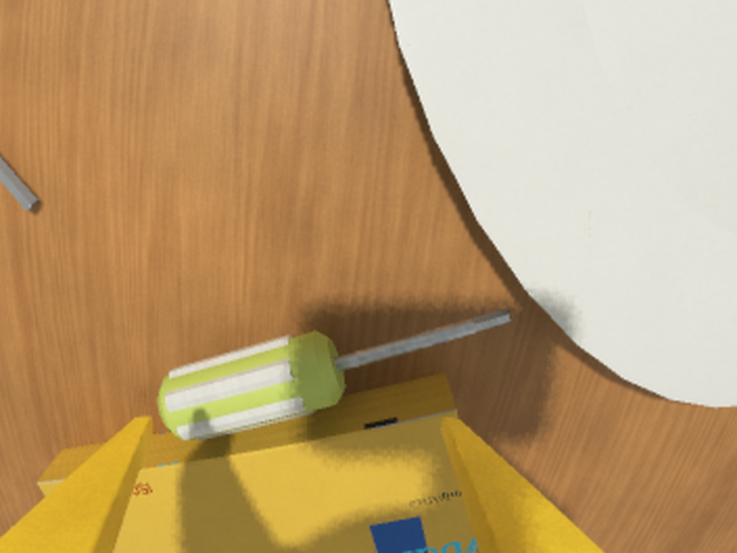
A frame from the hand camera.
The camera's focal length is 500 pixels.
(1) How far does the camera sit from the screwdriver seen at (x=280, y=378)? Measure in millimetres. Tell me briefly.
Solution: Roughly 123 mm.
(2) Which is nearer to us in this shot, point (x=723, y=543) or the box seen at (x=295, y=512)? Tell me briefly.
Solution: The box seen at (x=295, y=512) sits closer.
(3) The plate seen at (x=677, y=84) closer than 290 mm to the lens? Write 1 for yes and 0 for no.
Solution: 1
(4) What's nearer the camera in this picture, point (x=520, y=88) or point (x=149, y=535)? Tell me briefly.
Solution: Point (x=520, y=88) sits closer.
